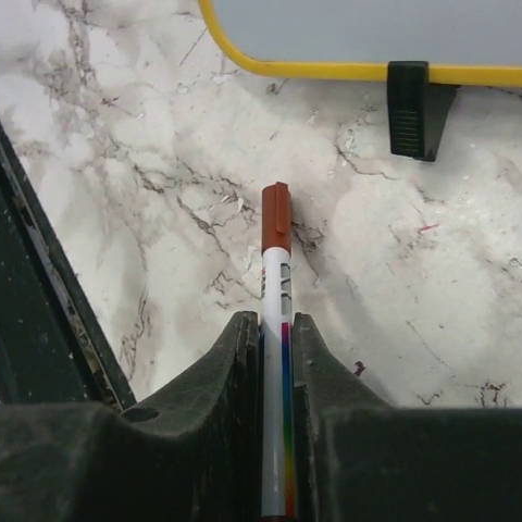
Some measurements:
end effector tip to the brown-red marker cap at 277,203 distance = 55 millimeters.
